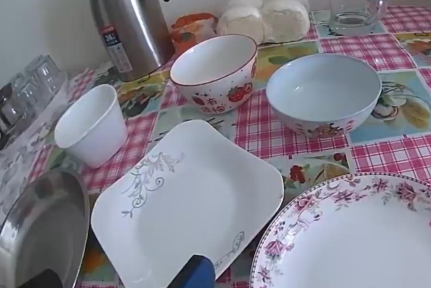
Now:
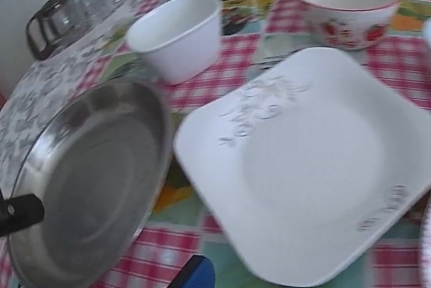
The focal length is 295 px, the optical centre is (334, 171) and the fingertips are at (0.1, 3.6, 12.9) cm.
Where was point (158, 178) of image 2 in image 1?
[83, 248]
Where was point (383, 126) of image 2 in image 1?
[237, 180]
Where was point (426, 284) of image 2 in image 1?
out of view
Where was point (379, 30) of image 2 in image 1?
[241, 90]
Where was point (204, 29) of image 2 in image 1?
[105, 121]
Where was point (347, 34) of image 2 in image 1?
[213, 102]
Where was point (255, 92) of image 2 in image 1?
[145, 169]
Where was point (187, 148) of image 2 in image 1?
[98, 224]
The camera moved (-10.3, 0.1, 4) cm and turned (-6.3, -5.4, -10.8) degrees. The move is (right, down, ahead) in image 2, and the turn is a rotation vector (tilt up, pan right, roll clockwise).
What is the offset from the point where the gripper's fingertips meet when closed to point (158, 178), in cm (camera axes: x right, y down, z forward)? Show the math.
Match in image 1: (83, 248)
Lens distortion: too large to triangulate
Depth by eye ~ 18.4 cm
Right of the camera ~ -12.6 cm
Down from the camera ~ 0.5 cm
Offset = (right, down, depth) - fingertips = (-12.6, 0.5, 18.4) - (0.1, 3.6, 12.9) = (-12.7, -3.1, 5.5) cm
Between the fingers? no
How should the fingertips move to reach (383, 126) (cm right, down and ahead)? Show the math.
Match in image 1: (237, 180)
Lens distortion: small
Corrected for the turn = (237, 180) rotated by (6.3, 5.4, 10.8) degrees = (269, 132)
Disparity in x = 269 - 383 = -114 px
Pixels from centre = 269 - 334 = -65 px
Depth = (focal length * move right - pixels from centre * move ahead) / disparity = (295 * (-10.3) - (-65) * 4) / (-114) = (-3038.5 - (-260)) / (-114) = -2778.5 / (-114) = 24.4 cm
Right of the camera = (x - centre x) * depth / focal length = (383 - 334) * 24.4 / 295 = 4.1 cm
Down from the camera = (y - centre y) * depth / focal length = (126 - 171) * 24.4 / 295 = -3.7 cm
Offset = (right, down, depth) - fingertips = (4.1, -3.7, 24.4) - (0.1, 3.6, 12.9) = (4.0, -7.3, 11.5) cm
Between the fingers? no
